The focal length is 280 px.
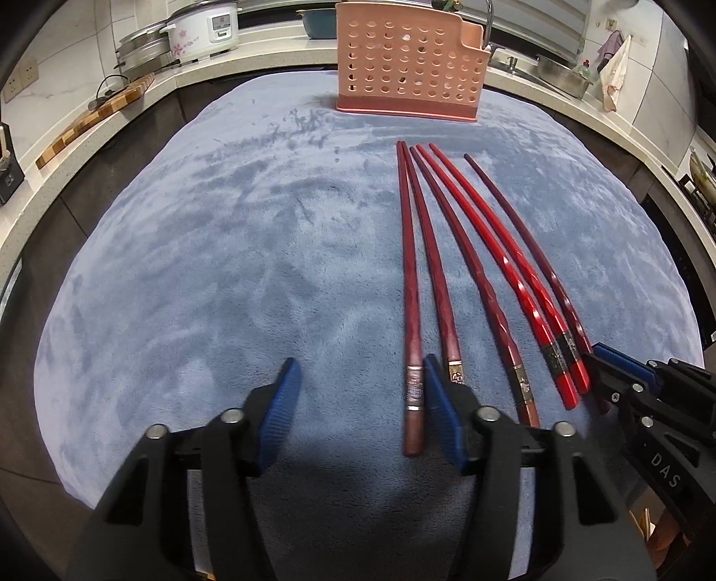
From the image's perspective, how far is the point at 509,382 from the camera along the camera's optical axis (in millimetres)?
114

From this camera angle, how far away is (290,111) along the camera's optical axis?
0.908ft

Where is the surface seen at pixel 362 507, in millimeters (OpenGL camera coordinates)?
(2, -87, -84)

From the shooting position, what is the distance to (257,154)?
0.211m

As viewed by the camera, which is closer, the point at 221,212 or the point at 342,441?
the point at 342,441

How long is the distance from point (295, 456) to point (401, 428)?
1.79 inches

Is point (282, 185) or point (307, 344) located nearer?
point (307, 344)

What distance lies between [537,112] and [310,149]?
528 mm

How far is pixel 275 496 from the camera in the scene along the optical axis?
0.085 m

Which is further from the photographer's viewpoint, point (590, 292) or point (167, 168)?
point (167, 168)

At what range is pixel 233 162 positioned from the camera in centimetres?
20.4

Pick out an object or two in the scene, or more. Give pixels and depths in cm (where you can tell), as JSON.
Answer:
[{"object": "pink perforated utensil basket", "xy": [410, 62], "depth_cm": 22.4}, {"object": "rice cooker", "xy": [204, 31]}, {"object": "blue-grey cloth", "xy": [201, 267], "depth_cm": 14.2}, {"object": "hanging towel", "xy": [615, 74]}]

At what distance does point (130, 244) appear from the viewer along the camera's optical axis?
5.78 inches

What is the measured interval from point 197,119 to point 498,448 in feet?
1.543

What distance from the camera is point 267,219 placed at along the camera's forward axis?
16.3 cm

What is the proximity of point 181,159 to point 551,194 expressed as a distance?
14.54 inches

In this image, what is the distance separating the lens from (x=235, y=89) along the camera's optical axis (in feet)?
1.350

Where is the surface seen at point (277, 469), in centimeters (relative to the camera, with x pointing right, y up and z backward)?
(-3.3, -7.3, -9.1)
